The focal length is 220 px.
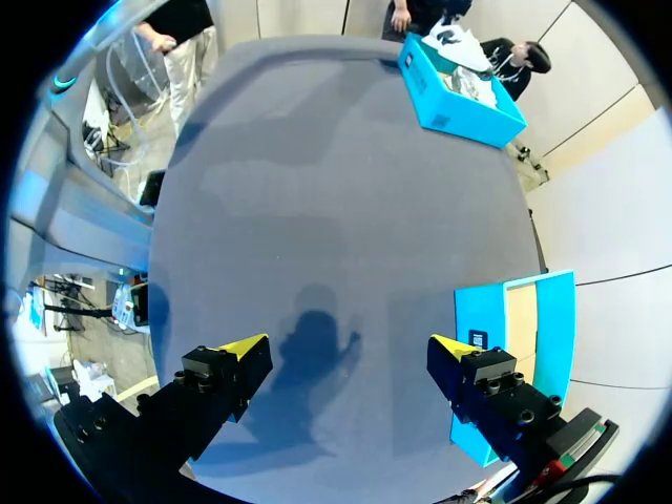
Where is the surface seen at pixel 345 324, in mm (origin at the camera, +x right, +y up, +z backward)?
(-7, -115, -371)

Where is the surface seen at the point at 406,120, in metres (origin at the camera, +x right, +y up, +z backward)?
(0.146, 0.355, -0.476)

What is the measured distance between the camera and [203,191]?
0.375 meters

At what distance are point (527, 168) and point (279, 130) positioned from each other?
2.400 m

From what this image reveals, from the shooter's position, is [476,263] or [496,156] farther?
[496,156]

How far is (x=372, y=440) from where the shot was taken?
1.090 ft

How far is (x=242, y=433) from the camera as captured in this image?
0.979ft

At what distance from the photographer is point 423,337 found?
1.262 feet

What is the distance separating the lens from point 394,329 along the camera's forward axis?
381 mm

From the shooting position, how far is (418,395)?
36.2 centimetres

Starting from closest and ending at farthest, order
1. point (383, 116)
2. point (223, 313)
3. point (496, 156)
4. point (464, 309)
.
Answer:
1. point (223, 313)
2. point (464, 309)
3. point (383, 116)
4. point (496, 156)

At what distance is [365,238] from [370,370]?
24.0 centimetres

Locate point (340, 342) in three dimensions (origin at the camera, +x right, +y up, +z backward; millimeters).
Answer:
(-16, -146, -364)

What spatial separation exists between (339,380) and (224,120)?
0.644 m

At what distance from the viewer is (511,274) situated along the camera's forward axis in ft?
1.445

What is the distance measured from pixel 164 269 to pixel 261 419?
14.00 inches

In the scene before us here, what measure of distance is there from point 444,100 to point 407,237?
0.337 meters

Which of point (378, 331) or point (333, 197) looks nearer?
point (378, 331)

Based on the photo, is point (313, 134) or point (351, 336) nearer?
point (351, 336)

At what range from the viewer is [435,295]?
0.402 m

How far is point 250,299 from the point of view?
355mm

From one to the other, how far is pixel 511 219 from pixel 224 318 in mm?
704

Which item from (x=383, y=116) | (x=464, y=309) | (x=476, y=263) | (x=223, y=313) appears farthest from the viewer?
(x=383, y=116)
